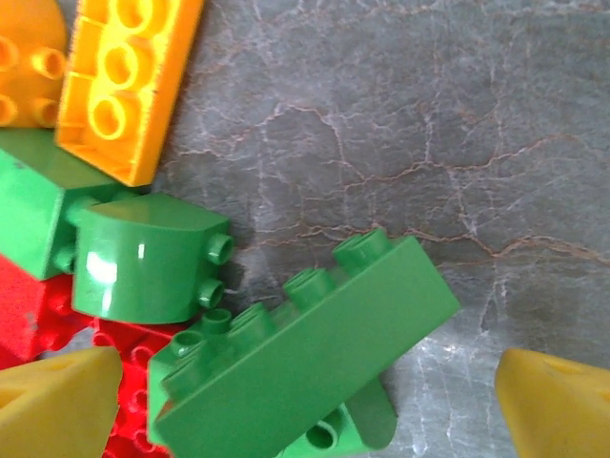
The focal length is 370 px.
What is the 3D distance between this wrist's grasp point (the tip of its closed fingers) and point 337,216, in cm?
4.3

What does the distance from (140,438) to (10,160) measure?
9.6 cm

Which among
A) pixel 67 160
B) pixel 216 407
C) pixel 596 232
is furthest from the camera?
pixel 67 160

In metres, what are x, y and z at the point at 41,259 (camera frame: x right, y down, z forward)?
(-0.078, 0.010, 0.107)

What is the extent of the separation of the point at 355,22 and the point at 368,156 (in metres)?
0.035

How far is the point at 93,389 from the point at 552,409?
9.7 cm

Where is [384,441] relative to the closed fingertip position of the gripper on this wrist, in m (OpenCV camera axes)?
(0.021, 0.026, 0.011)

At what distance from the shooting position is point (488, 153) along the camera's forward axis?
0.095 m

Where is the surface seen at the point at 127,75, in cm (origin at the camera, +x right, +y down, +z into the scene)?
(-5.4, -4.4, 11.0)

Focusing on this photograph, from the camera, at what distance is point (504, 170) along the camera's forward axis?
0.311ft

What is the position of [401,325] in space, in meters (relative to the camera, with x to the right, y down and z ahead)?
(0.020, 0.021, 0.079)

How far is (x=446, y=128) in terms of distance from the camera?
0.097 m

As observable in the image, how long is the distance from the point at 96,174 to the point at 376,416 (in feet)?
0.364

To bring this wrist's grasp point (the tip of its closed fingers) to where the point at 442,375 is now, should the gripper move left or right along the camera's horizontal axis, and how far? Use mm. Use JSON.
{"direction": "right", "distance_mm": 40}

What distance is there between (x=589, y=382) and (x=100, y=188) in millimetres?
130

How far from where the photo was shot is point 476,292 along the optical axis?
104mm

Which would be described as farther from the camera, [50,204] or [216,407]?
[50,204]

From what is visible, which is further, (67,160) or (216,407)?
(67,160)

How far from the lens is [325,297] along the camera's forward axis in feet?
0.256

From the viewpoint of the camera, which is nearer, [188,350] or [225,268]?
[188,350]

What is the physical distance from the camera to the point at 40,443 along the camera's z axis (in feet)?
0.220

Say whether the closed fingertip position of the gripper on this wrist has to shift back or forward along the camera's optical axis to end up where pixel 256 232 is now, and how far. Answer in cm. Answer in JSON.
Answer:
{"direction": "forward", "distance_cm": 2.7}

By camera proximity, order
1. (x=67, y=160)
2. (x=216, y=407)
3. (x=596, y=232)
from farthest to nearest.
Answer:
(x=67, y=160), (x=596, y=232), (x=216, y=407)

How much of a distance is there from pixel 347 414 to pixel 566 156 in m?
0.083

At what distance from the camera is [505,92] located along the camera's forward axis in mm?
91

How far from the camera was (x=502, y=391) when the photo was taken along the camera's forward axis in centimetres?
9.1

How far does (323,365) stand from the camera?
0.247 ft
